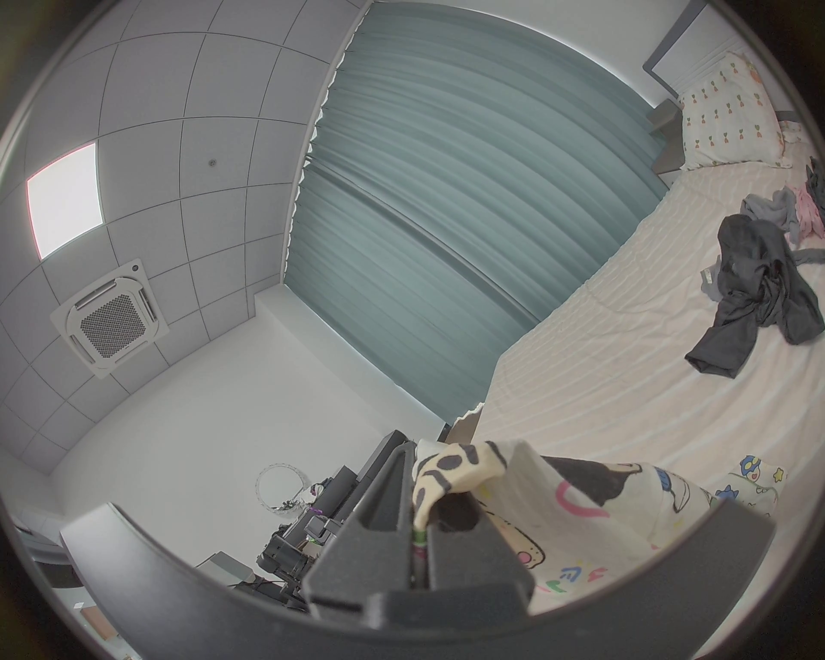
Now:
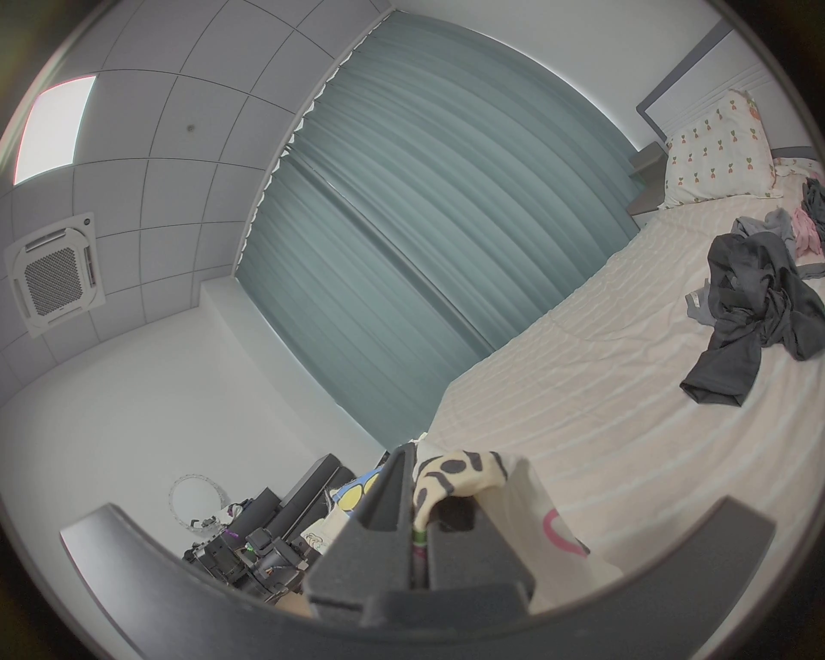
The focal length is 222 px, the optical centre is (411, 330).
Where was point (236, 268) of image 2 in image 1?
[284, 275]
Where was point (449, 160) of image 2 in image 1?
[470, 145]
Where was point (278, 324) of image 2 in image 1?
[333, 320]
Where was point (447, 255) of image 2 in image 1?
[484, 237]
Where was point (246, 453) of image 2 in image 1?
[320, 438]
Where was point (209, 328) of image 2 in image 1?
[269, 334]
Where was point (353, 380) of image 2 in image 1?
[409, 361]
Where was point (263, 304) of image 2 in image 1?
[315, 304]
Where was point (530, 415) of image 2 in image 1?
[571, 381]
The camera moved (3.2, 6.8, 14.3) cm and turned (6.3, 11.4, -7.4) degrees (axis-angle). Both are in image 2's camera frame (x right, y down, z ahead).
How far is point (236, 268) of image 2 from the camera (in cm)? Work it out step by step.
Match in image 1: (284, 275)
Lens distortion: too large to triangulate
Depth ~ 228.2 cm
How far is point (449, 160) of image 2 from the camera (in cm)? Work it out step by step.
Match in image 1: (470, 145)
Lens distortion: too large to triangulate
Depth ~ 119.7 cm
